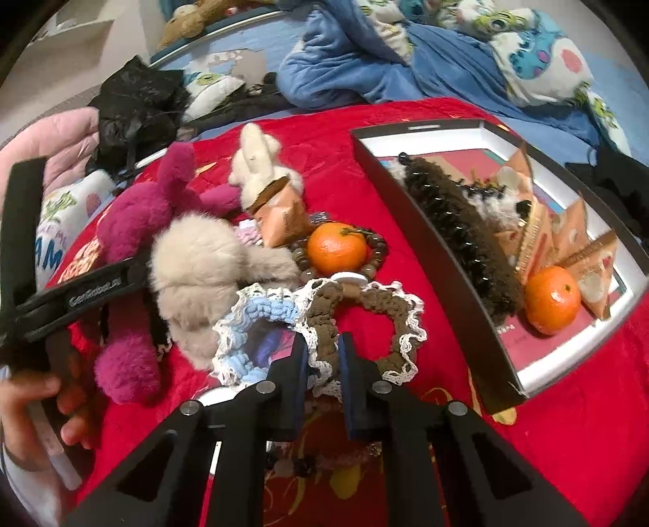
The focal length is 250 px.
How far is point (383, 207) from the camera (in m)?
0.221
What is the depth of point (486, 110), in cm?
46.3
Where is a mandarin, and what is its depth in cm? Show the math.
Pixel: (334, 249)
Edge pixels: (307, 254), (365, 241)
Size in pixels = sqrt((365 - 307)^2 + (254 - 241)^2) = 59 px
Physical size ≈ 3.9 cm
Distance = focal length * physical size / size in pixels = 250 * 3.9 / 59 = 16.5 cm
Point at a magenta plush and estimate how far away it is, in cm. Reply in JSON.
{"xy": [127, 372], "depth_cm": 10.3}
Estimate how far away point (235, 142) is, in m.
0.470
